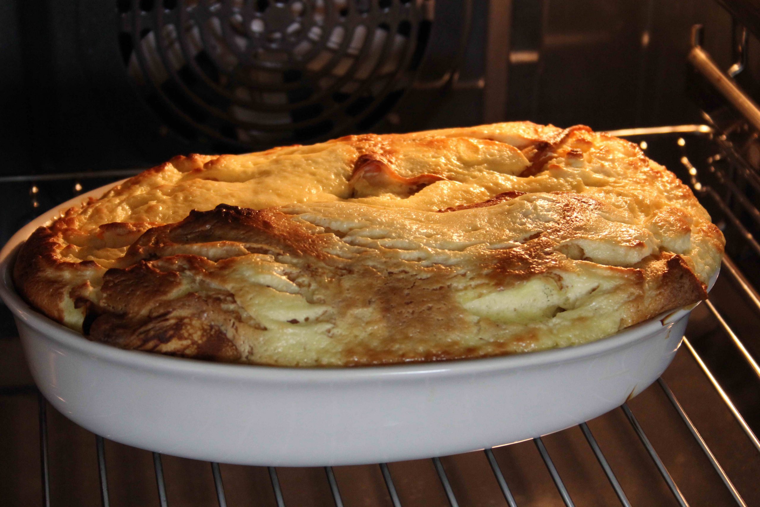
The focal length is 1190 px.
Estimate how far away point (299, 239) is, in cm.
54.0
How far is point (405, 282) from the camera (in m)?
0.526
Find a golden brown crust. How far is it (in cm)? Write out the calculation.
Location: (381, 250)
Edges: (14, 271), (716, 229)
Span in pixels = sqrt((716 - 14)^2 + (271 - 229)^2) = 703 px
Physical span ≈ 32.0 cm
Depth = focal length * physical span / span in pixels = 1190 * 32.0 / 703 = 54.2 cm
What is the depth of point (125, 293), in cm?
51.4
